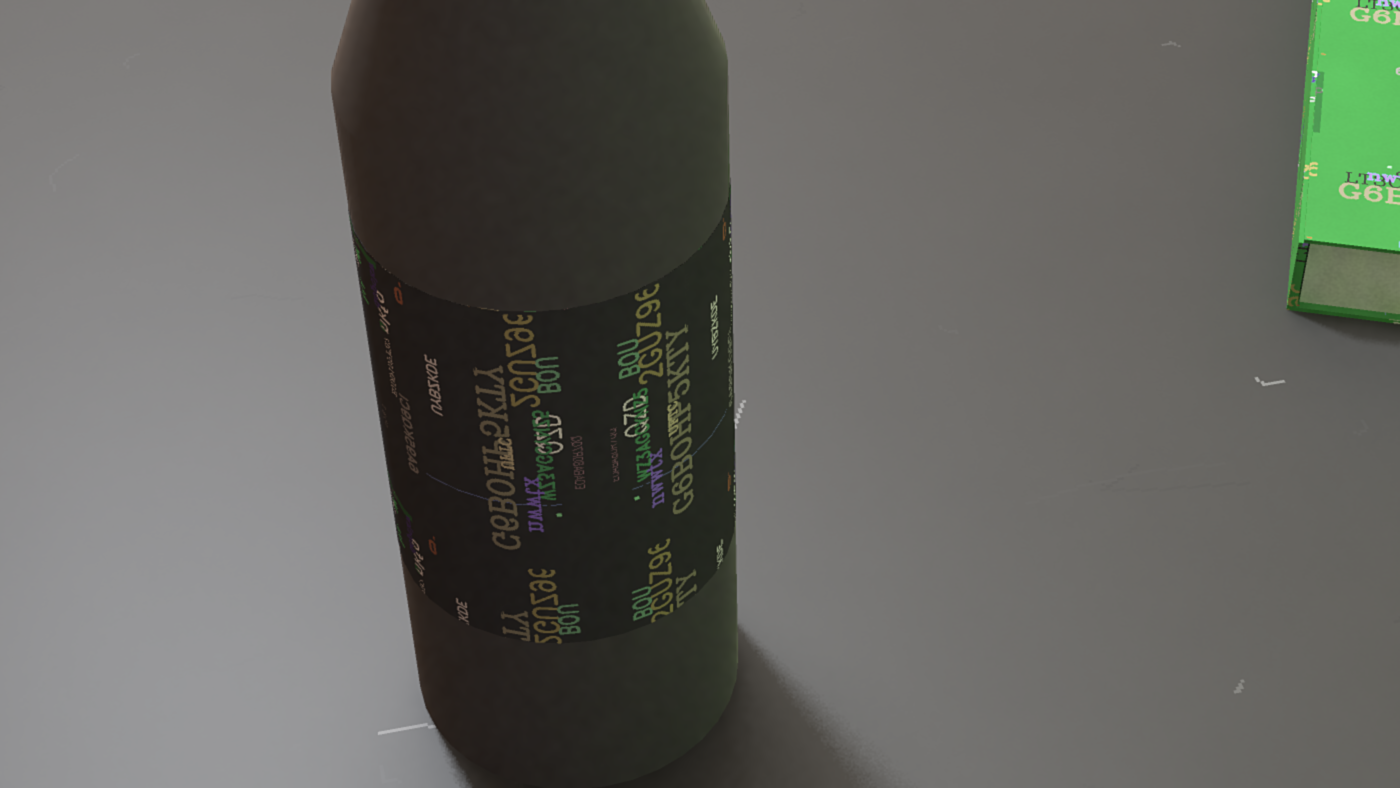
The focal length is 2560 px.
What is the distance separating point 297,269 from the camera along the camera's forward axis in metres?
0.566

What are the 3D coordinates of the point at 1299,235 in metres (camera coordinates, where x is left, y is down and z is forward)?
(-0.126, -0.033, 0.538)

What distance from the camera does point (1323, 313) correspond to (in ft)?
1.798

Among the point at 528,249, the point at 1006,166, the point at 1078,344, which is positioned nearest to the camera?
the point at 528,249

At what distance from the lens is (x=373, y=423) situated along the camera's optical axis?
530mm

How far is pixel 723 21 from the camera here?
2.069 ft

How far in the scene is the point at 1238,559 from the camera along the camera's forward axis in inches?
19.58

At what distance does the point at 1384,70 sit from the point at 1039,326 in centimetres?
10.5

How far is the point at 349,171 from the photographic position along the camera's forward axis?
0.385 m

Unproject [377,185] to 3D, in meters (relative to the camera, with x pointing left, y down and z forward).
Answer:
(0.047, -0.031, 0.377)

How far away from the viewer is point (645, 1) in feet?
1.192

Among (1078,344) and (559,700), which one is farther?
(1078,344)

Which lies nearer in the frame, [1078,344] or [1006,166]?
[1078,344]

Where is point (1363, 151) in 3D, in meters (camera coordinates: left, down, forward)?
(-0.144, -0.053, 0.556)

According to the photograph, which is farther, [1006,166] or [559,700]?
[1006,166]

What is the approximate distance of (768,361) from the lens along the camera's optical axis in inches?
21.31

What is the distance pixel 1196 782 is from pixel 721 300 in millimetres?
131

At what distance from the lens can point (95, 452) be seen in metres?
0.526

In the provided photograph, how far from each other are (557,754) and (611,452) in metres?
0.075

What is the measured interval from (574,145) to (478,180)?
15mm

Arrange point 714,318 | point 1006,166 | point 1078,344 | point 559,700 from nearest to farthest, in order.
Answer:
1. point 714,318
2. point 559,700
3. point 1078,344
4. point 1006,166

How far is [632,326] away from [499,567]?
5.6 cm

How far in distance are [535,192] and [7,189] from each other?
0.859 ft
